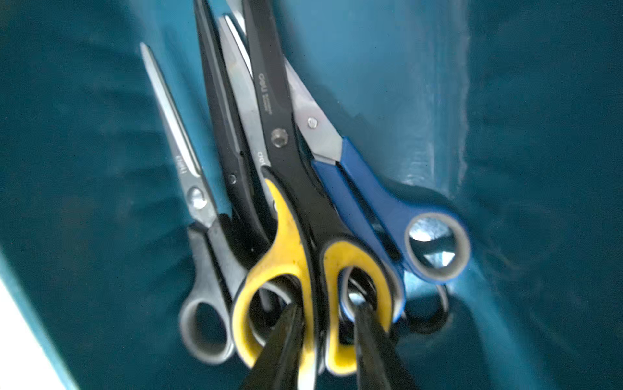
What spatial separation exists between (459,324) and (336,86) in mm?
125

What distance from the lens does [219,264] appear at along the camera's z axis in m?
0.095

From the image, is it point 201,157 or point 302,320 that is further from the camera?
point 201,157

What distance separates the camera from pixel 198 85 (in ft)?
0.350

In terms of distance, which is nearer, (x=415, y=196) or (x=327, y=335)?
(x=327, y=335)

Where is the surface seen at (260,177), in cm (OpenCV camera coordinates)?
(-2.6, -0.6, 10.2)

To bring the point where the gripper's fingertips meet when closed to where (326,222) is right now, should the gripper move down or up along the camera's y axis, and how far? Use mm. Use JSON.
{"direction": "up", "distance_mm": 40}

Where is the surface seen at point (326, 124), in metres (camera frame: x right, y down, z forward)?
(0.005, -0.027, 0.096)

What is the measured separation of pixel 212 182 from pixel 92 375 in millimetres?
79

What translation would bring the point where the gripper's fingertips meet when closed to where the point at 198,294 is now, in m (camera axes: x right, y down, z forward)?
(-0.053, -0.008, 0.002)

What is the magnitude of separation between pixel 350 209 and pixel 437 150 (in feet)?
0.153

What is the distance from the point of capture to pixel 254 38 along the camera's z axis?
0.088 m

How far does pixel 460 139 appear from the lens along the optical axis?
0.095 m

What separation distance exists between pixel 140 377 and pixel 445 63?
0.171 meters

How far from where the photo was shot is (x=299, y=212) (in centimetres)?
8.7

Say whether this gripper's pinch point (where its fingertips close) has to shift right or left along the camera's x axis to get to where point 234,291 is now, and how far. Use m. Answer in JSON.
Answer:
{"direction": "left", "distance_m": 0.036}

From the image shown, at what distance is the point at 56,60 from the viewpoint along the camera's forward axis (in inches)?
2.88

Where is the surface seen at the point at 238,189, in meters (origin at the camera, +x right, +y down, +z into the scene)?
(-0.036, -0.001, 0.103)

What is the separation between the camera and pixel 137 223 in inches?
3.84

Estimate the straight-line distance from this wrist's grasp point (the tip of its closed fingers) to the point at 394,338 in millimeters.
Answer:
50

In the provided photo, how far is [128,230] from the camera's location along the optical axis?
9.4 centimetres

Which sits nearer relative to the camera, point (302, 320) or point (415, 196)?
point (302, 320)

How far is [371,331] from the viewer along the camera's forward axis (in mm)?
75

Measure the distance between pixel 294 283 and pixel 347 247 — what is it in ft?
0.086
